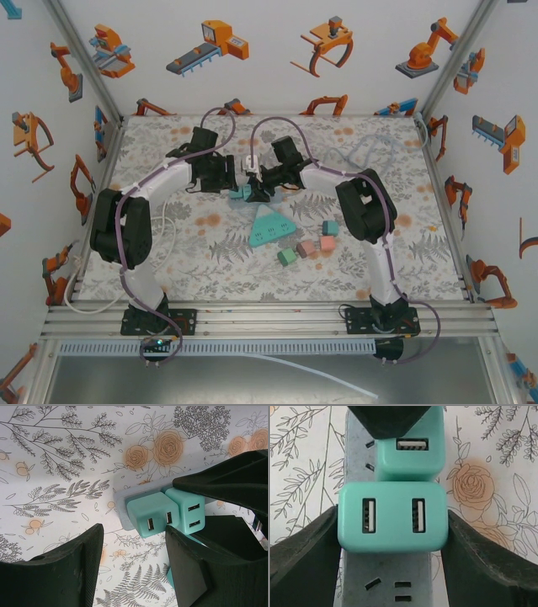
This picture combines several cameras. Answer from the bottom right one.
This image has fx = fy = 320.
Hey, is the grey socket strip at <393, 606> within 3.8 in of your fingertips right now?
Yep.
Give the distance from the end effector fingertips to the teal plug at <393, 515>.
1.4 in.
